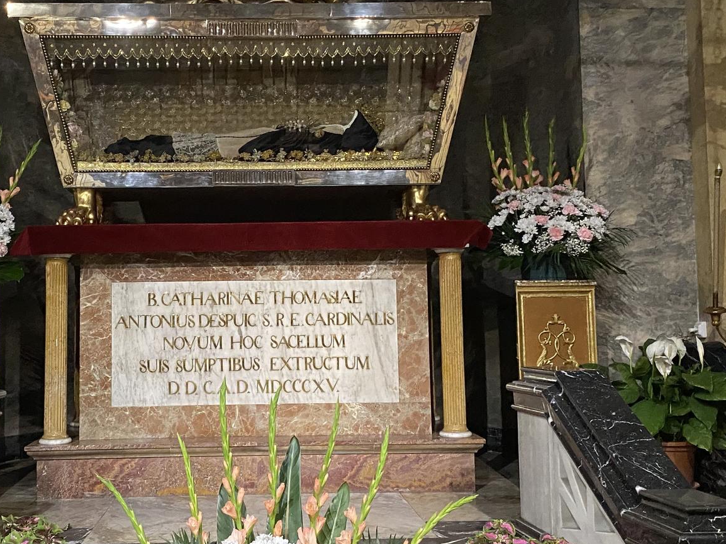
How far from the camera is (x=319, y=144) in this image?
708 centimetres

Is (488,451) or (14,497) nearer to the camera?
(14,497)

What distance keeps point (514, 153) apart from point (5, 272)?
14.6 feet

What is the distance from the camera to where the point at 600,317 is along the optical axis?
280 inches

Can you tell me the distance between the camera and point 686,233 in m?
7.05

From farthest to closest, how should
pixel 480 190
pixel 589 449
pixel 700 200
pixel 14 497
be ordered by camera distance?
pixel 480 190, pixel 700 200, pixel 14 497, pixel 589 449

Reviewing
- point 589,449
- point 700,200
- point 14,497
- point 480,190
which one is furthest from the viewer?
point 480,190

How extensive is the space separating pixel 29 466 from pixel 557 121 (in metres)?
5.01

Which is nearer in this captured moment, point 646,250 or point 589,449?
point 589,449

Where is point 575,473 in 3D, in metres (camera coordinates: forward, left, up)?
(4.13, -0.90, -0.86)

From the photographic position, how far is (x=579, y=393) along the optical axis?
431cm

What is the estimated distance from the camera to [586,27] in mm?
7223

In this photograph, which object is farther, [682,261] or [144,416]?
[682,261]

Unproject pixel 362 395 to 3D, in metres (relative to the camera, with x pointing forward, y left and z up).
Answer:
(6.14, 0.01, -0.80)

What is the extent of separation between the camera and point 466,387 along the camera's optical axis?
8403 mm

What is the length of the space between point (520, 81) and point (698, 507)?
5.43m

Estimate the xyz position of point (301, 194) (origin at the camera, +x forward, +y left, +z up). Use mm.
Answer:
(7617, 506, 632)

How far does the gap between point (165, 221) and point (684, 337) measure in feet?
14.3

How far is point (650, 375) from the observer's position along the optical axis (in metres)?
5.82

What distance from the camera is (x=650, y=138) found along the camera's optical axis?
7135mm

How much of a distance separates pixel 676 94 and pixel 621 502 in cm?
433

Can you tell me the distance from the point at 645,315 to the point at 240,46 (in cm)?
349

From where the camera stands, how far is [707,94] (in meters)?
6.93
